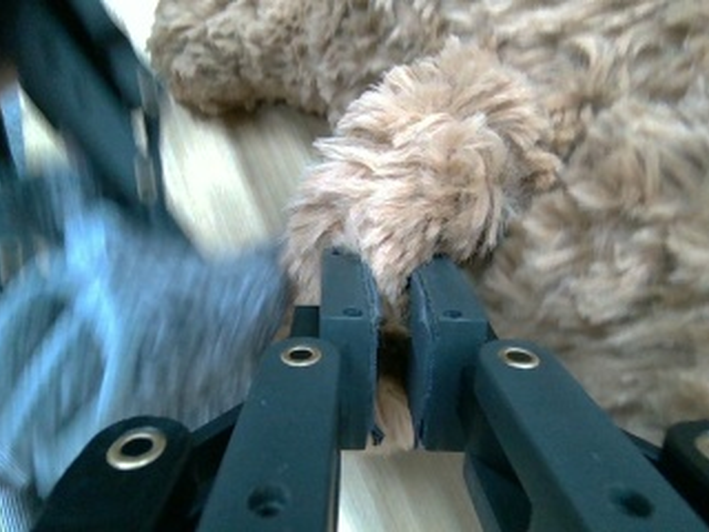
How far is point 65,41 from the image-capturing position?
4.30 inches

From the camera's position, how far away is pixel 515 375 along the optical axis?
0.07 metres

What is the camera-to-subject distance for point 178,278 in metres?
0.13

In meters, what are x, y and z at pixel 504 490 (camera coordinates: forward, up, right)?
(0.069, -0.032, 0.021)

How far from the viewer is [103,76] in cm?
11.7

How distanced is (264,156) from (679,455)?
0.19 m

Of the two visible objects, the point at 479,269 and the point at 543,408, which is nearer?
the point at 543,408

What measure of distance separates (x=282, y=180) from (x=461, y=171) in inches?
4.82

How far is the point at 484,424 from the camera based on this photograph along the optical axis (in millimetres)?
73

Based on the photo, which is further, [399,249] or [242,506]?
[399,249]

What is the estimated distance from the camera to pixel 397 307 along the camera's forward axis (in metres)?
0.10

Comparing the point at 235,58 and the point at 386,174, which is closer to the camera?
the point at 386,174

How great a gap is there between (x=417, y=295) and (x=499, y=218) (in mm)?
29

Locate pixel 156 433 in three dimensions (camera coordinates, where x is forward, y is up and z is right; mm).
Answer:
(58, -21, -24)

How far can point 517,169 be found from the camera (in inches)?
4.17

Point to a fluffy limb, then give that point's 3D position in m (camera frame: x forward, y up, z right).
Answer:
(428, 180), at (0.103, 0.018, 0.016)

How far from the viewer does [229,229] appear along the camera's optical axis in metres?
0.20

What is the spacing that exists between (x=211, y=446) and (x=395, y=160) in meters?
0.07
